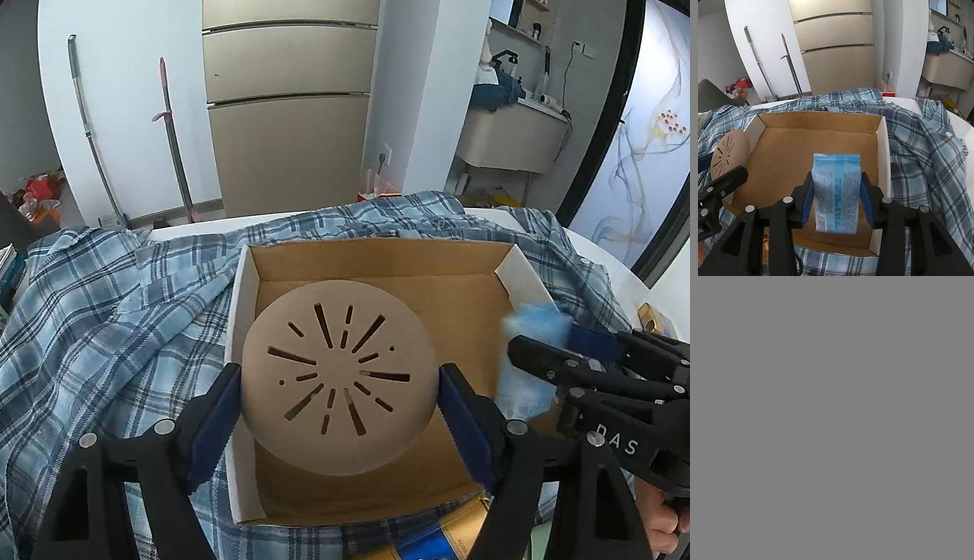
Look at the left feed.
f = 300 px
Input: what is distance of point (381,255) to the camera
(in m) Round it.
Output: It's roughly 0.24 meters from the lens.
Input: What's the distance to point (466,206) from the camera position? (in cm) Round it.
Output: I'd say 177 centimeters.
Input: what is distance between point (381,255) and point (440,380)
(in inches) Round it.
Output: Roughly 6 inches in a straight line.
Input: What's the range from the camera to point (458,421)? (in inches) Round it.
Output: Roughly 3 inches from the viewpoint.
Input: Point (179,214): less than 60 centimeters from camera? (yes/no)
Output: No
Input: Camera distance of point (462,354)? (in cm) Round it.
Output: Roughly 21 centimeters from the viewpoint.
